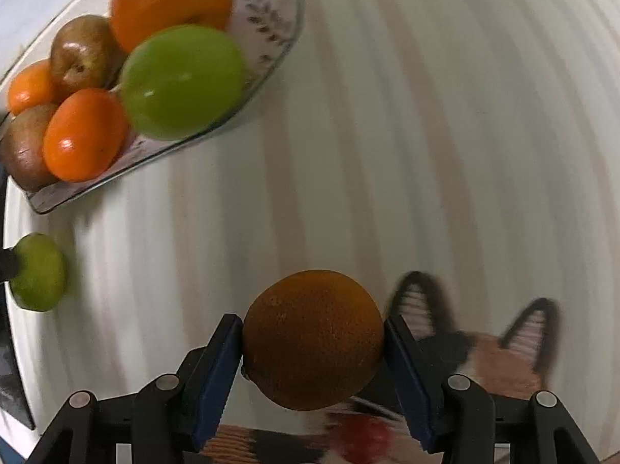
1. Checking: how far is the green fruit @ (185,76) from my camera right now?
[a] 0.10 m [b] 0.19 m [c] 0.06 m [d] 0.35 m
[a]
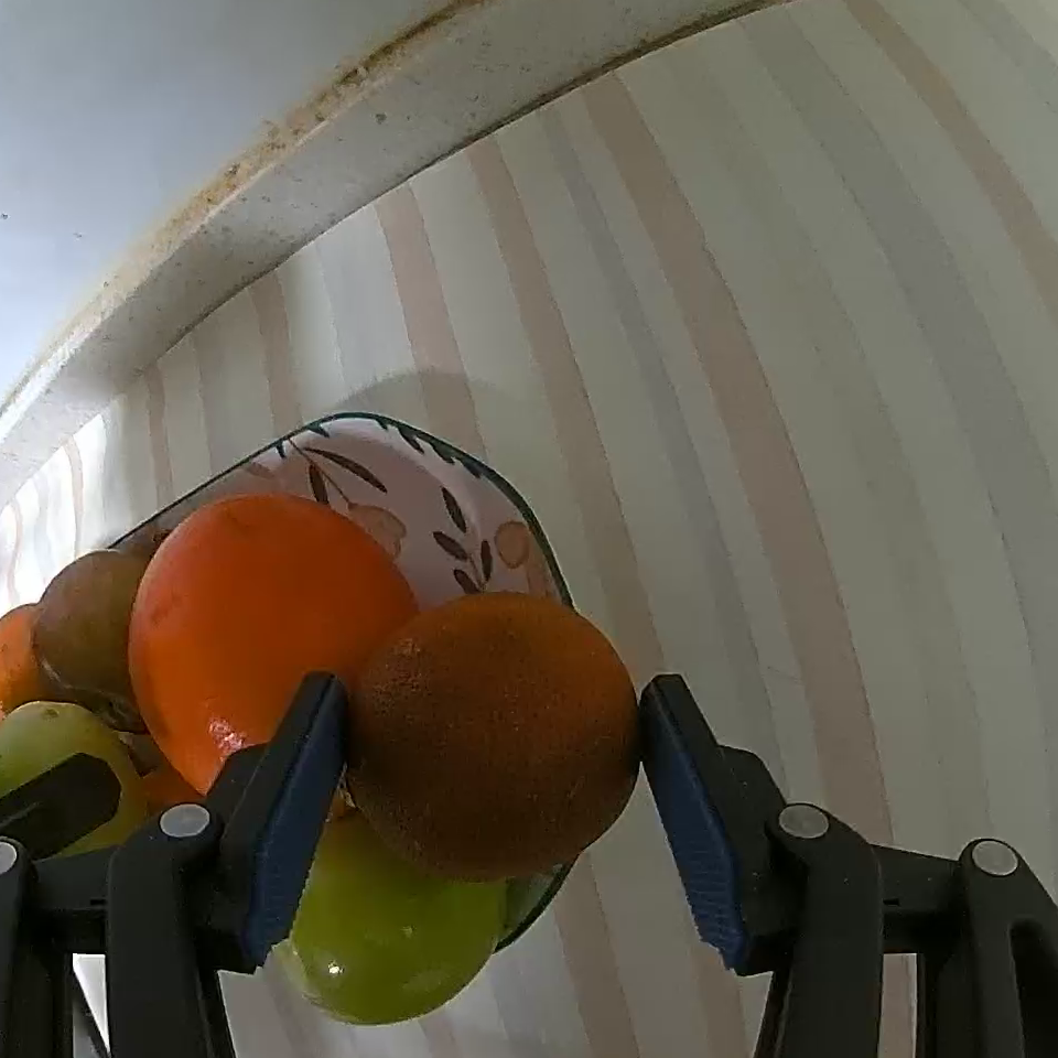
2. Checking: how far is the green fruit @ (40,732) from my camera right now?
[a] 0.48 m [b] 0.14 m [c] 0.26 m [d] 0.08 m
[b]
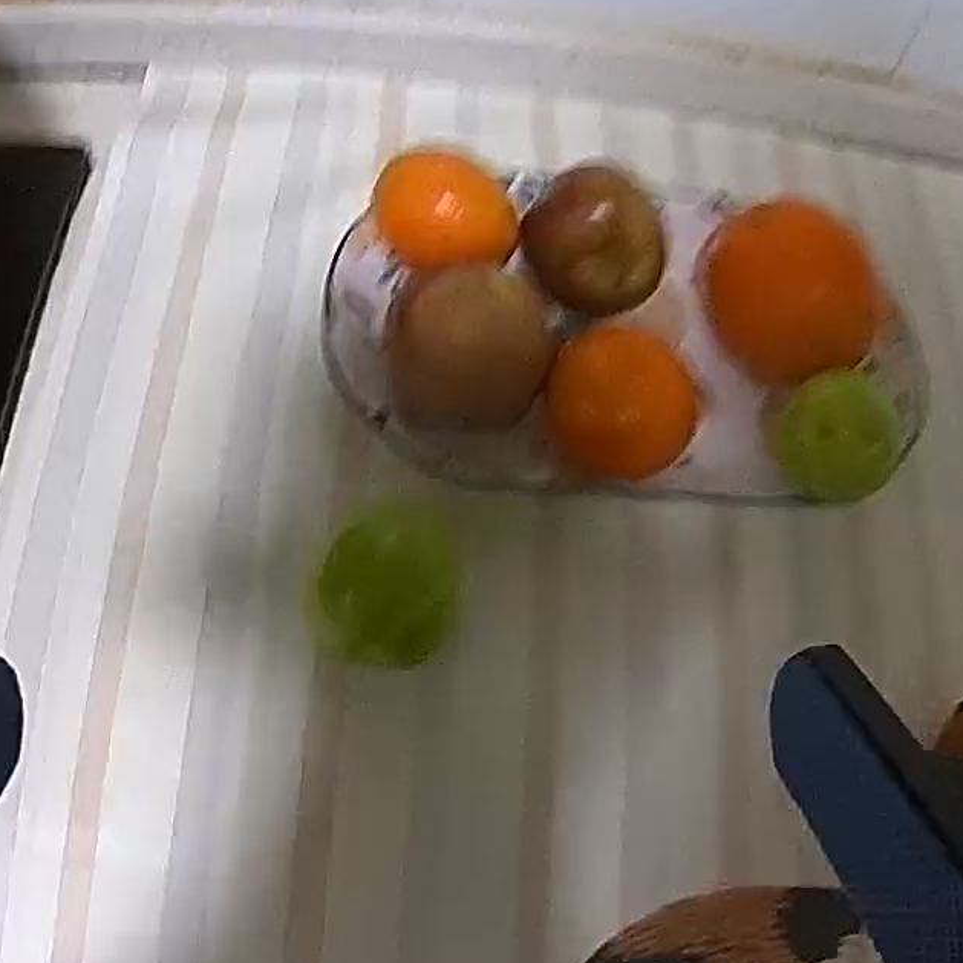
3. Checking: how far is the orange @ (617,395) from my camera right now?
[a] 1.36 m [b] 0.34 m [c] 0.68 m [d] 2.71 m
[b]
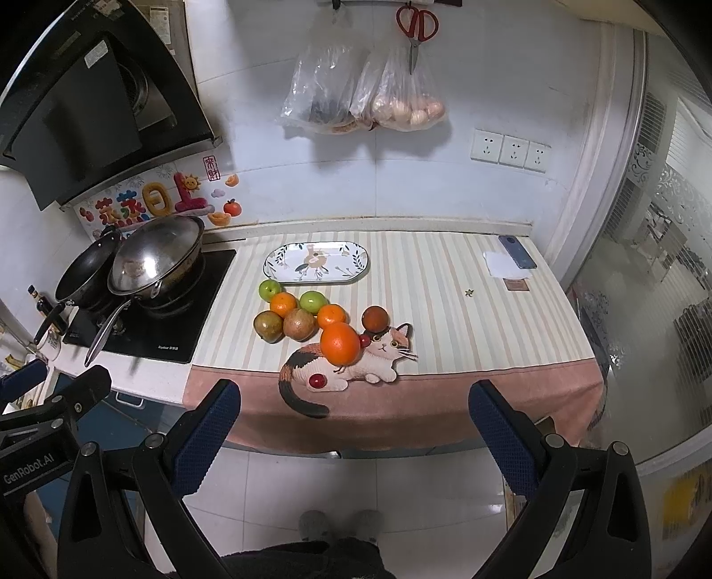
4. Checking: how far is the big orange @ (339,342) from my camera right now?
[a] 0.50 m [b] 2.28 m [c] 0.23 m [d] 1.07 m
[a]
